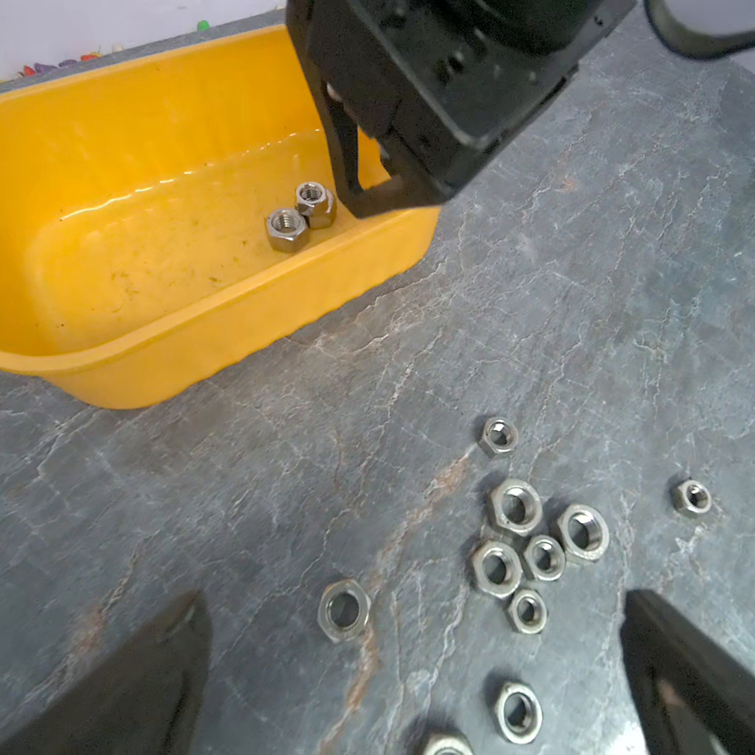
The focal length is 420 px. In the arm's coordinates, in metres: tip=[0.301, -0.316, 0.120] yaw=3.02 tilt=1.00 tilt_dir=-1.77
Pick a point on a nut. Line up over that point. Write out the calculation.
Nut: at (583, 533)
Going straight down, the gripper lands at: (384, 623)
Offset right in the image ~ 0.099 m
Offset up in the image ~ 0.037 m
Image right, in the arm's axes = (cos(yaw), sin(yaw)) = (cos(3.02), sin(3.02)) = (-0.993, 0.121)
Image up, in the arm's axes = (-sin(yaw), cos(yaw)) = (-0.121, -0.993)
Move = offset right * image right + offset up * image up = 0.099 * (-0.993, 0.121) + 0.037 * (-0.121, -0.993) = (-0.103, -0.025) m
Goal = tip + move = (0.301, -0.316) + (-0.103, -0.025) = (0.198, -0.341) m
Distance to move = sqrt((-0.103)**2 + (-0.025)**2) = 0.106 m
Lined up already (within 0.02 m)? 0.106 >= 0.02, so no
